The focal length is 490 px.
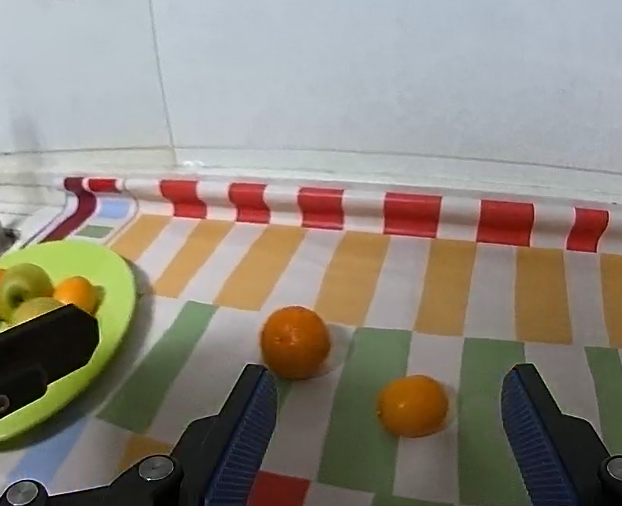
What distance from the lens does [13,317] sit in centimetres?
27.5

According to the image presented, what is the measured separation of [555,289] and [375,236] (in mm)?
151

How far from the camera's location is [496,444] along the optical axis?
8.82 inches

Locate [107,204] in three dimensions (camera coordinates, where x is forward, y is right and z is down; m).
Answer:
(0.484, -0.218, -0.049)

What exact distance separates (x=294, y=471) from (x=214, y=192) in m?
0.262

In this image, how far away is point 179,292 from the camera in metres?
0.360

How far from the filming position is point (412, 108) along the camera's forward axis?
35.7 centimetres

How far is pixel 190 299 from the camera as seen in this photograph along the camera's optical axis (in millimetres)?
351

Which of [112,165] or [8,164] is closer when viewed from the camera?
[112,165]

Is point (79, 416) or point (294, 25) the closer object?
point (79, 416)

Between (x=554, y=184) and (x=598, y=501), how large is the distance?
33.3 cm

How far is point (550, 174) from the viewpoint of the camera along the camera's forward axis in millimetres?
346

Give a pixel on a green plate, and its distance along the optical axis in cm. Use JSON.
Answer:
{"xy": [66, 395], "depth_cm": 25.6}

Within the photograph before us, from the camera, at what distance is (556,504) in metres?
0.070

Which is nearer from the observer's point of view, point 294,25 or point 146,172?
point 294,25

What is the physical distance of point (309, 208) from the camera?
1.343ft

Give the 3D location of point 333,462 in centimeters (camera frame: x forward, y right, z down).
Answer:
(23.0, 0.9, 10.6)

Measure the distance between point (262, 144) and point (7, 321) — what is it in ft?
0.845
